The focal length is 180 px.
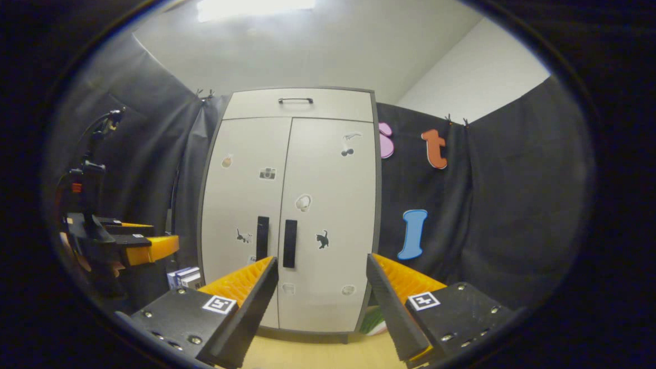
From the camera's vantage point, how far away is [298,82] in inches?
75.51

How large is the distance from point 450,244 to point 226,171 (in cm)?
119.8

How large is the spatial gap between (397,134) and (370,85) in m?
1.551

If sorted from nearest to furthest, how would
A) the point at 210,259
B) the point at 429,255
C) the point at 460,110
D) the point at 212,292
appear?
1. the point at 212,292
2. the point at 210,259
3. the point at 429,255
4. the point at 460,110

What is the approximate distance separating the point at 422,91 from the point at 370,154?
1914 mm

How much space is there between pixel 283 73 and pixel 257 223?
211.6 centimetres

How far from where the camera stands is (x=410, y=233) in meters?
0.847

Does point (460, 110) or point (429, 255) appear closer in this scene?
point (429, 255)

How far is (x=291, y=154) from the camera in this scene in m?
0.492

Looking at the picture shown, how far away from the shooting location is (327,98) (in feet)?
1.767

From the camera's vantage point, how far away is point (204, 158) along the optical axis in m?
0.794

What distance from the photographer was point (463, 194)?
893 millimetres

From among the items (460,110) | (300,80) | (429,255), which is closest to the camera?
(429,255)

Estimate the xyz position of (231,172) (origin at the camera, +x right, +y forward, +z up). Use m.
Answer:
(-0.278, 0.465, 0.040)

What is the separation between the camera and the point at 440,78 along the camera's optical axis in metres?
1.323

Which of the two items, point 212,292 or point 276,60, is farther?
point 276,60

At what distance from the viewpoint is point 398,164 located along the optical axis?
0.902 meters

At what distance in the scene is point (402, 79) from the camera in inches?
69.62

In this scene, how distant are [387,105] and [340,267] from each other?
101.8cm

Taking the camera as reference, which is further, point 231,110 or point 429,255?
point 429,255

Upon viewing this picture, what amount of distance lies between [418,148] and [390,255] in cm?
68.6

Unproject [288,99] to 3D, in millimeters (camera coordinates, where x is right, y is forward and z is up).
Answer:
(-125, 515, 317)

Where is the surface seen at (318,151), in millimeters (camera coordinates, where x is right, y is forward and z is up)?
(-26, 499, 106)
